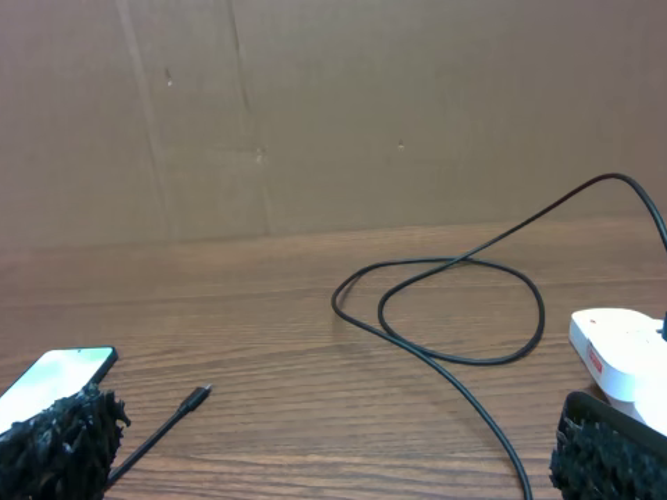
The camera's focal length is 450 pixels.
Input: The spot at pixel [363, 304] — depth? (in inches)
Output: Somewhere near 18.2 inches.
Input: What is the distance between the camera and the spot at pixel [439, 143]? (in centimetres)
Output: Roughly 57.4 centimetres.
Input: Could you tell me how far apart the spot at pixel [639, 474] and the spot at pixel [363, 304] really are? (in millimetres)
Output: roughly 394 millimetres
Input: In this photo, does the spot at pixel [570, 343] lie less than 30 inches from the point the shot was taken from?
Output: yes
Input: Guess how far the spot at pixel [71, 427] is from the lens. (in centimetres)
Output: 7.9 centimetres from the camera.
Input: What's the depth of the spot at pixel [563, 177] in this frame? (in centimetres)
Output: Around 57.5 centimetres.
